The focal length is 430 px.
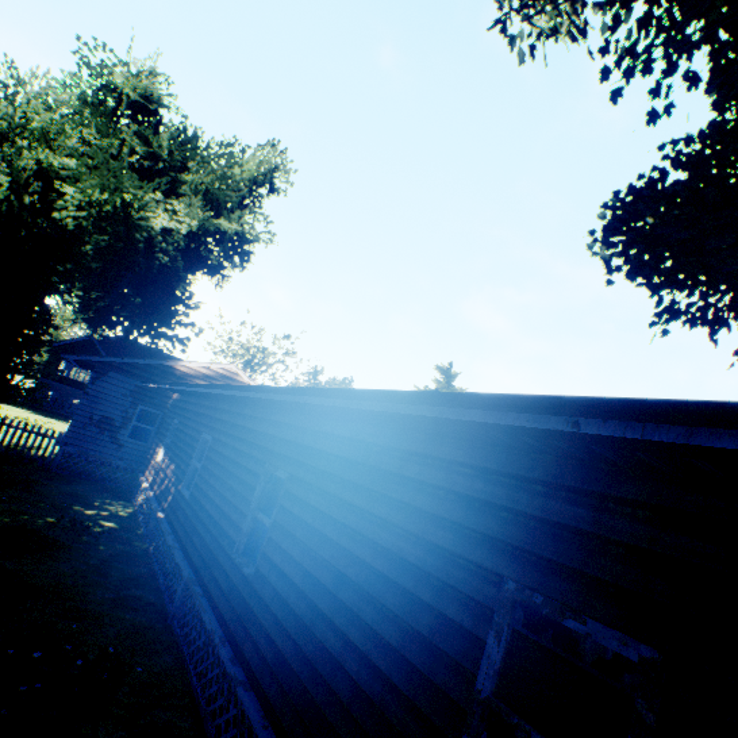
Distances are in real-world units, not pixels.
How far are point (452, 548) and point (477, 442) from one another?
0.90 metres

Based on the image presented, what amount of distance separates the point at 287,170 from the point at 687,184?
2867 centimetres

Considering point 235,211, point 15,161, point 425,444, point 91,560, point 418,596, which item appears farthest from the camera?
point 235,211

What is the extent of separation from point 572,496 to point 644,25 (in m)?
17.1

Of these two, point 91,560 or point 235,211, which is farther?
point 235,211

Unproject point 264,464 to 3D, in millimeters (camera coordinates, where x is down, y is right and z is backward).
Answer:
(1650, -1809, -7333)

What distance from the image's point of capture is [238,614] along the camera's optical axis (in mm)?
5964

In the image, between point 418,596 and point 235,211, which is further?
point 235,211

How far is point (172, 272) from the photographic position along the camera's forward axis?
31627 mm

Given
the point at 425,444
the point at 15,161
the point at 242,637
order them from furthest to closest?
the point at 15,161 > the point at 242,637 > the point at 425,444

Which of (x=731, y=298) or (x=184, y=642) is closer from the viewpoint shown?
(x=184, y=642)

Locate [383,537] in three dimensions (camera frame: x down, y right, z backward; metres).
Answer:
(1.68, 0.14, -4.23)

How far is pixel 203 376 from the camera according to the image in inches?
785

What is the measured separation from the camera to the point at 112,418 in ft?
58.8

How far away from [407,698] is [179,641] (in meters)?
6.08

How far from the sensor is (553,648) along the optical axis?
38.8ft

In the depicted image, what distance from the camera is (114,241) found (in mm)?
29294

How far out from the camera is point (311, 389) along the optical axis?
12.3 feet

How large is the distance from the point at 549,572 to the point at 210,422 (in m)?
10.1

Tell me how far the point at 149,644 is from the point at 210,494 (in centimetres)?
284

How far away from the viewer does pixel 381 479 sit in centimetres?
461

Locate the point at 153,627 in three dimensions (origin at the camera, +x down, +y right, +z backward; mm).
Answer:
(4818, -4011, -7698)

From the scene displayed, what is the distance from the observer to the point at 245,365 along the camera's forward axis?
73.2m
